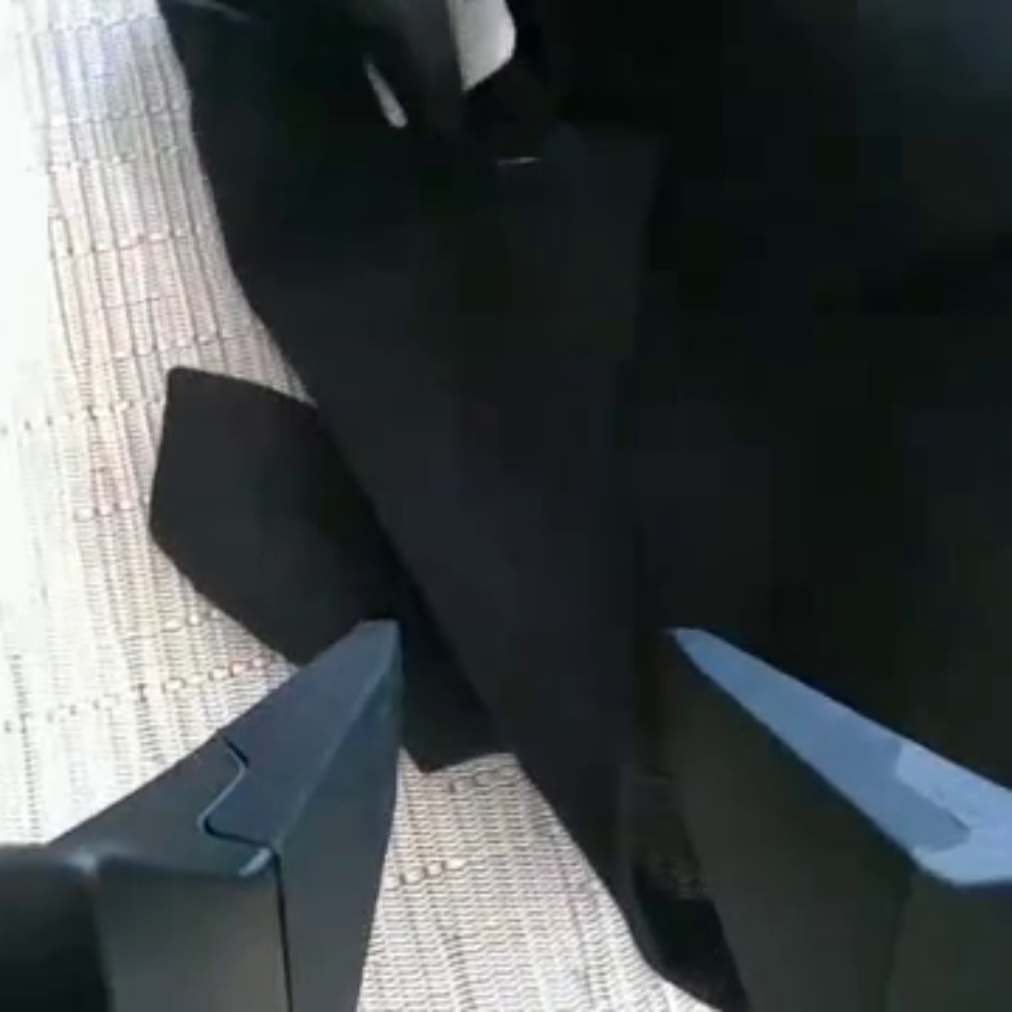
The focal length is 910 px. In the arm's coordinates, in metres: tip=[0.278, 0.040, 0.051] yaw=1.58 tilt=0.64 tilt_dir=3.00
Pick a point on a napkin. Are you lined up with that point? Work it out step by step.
Napkin: at (822, 423)
Where the gripper would land if it went straight down: (480, 694)
Offset right in the image ~ 0.056 m
Offset up in the image ~ 0.044 m
Image right, in the arm's axes = (cos(yaw), sin(yaw)) = (cos(1.58), sin(1.58)) = (-0.009, 1.000)
Image up, in the arm's axes = (-sin(yaw), cos(yaw)) = (-1.000, -0.009)
Move = offset right * image right + offset up * image up = 0.056 * (-0.009, 1.000) + 0.044 * (-1.000, -0.009) = (-0.045, 0.056) m
Goal = tip + move = (0.278, 0.040) + (-0.045, 0.056) = (0.233, 0.096) m
Length of the move = sqrt((-0.045)**2 + 0.056**2) = 0.072 m
Lined up (within 0.02 m)? 0.072 >= 0.02, so no
